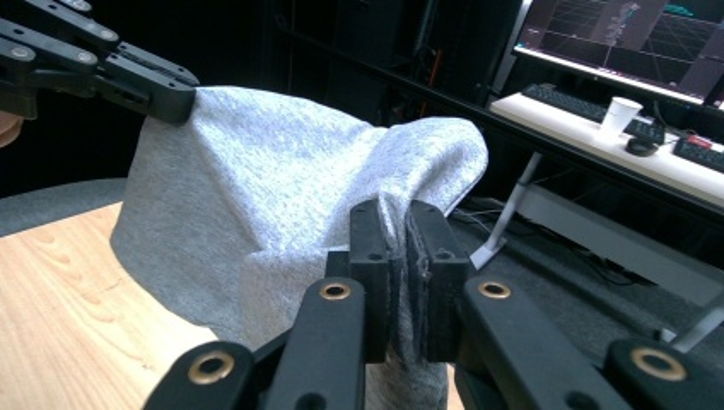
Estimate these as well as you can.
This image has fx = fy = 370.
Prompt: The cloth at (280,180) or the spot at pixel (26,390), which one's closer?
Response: cloth at (280,180)

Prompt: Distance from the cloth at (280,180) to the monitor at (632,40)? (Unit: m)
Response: 1.40

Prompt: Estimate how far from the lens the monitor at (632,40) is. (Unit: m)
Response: 1.15

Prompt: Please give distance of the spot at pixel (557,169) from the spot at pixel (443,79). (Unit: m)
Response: 0.70

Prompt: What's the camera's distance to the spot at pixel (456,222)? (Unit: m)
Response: 1.86

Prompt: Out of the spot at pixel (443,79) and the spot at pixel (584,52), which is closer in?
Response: spot at pixel (584,52)

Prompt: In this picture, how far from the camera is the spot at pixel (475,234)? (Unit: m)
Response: 1.80

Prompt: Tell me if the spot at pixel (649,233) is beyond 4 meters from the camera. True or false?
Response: false

